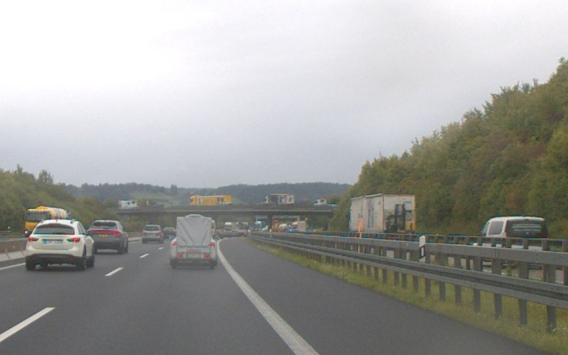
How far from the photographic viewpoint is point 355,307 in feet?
61.4

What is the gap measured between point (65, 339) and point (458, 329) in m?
5.93

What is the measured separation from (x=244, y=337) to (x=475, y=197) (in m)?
68.8

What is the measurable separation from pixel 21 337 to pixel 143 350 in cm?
197

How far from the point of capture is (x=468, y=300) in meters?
21.1

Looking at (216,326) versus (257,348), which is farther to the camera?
(216,326)

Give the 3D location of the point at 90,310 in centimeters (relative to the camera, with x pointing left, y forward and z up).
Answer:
(341, 1738, -224)

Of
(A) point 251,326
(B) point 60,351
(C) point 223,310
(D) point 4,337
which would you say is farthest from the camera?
(C) point 223,310

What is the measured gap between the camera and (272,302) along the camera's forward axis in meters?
20.2

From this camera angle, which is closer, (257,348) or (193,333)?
(257,348)

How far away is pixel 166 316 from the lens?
16.5 m

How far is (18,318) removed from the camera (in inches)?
616

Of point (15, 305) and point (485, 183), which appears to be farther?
point (485, 183)

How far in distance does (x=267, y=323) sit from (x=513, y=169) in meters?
60.0

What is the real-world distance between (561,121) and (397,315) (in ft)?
199

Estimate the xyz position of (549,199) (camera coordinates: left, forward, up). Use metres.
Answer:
(-16.65, 64.46, -1.38)

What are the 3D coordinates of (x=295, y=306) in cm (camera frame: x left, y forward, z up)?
(-20, 1906, -235)

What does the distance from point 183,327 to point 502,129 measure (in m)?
68.9

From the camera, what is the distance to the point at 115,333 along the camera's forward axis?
13916 millimetres

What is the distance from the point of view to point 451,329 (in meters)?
15.3

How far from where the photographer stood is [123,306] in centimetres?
1843

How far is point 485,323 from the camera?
16364 mm

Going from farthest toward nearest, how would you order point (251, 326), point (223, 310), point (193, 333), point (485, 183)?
point (485, 183) → point (223, 310) → point (251, 326) → point (193, 333)
